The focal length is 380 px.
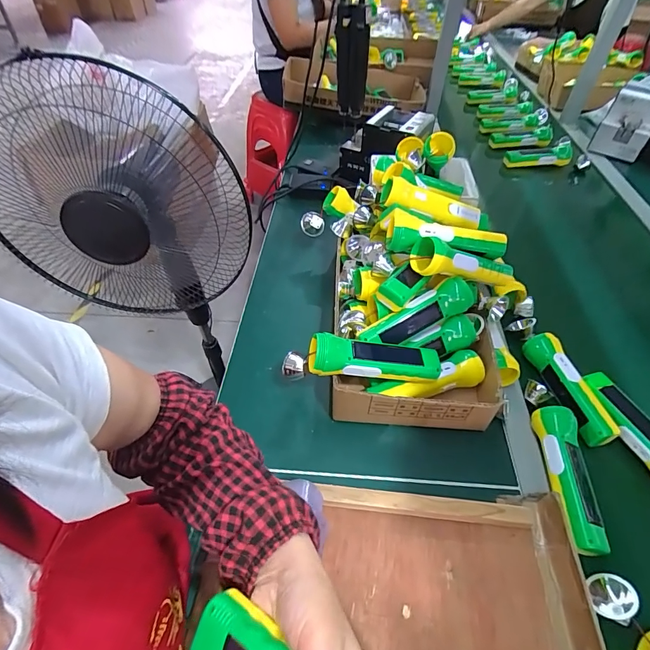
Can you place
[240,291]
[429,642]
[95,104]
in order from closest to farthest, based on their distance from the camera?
[429,642]
[95,104]
[240,291]

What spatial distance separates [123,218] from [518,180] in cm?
107.4

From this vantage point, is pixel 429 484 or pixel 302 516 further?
pixel 429 484

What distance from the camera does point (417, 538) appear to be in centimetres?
43.2

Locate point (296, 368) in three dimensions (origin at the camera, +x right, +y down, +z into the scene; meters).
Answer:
(-0.038, 0.058, 0.513)

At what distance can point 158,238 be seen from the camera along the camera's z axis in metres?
0.733

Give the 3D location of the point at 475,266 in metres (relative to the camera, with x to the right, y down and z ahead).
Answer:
(0.211, -0.082, 0.539)

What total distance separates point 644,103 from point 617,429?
3.203 ft

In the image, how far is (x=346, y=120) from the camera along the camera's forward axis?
1.095 meters

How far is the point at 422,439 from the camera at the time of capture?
1.708 feet

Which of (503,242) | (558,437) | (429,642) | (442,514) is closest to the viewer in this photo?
(429,642)

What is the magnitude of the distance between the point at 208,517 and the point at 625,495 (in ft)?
1.734

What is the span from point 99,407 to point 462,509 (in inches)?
15.07

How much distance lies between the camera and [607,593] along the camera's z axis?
392 mm

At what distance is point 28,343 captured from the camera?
0.217m

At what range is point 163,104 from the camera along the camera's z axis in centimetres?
56.3

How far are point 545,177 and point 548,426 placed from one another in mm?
900

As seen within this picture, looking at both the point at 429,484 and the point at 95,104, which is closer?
the point at 429,484

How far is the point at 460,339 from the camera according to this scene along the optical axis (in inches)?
21.79

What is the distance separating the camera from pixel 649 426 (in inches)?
19.91

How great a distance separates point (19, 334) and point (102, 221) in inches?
17.17

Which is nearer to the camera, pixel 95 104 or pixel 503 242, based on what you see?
pixel 503 242

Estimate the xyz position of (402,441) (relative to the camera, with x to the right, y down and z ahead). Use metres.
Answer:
(0.104, 0.156, 0.516)
